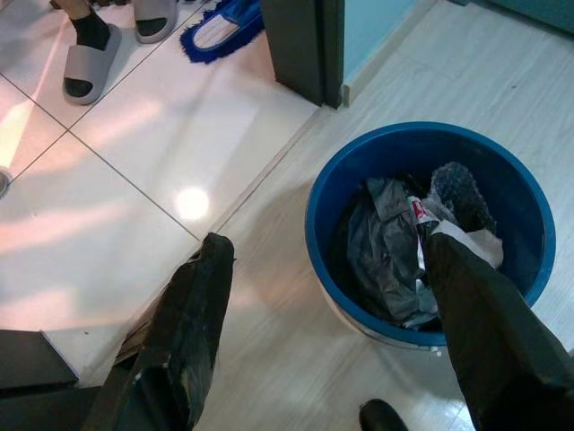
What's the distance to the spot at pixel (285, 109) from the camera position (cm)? Roughly 87.8 cm
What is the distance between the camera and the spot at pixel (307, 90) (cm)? Roughly 84.3 cm
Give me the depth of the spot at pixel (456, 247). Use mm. Roughly 96 mm
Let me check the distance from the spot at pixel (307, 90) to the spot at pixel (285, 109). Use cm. Roughly 6.9 cm
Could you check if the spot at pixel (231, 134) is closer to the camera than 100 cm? Yes
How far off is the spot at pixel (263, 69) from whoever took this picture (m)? Roughly 0.930 m
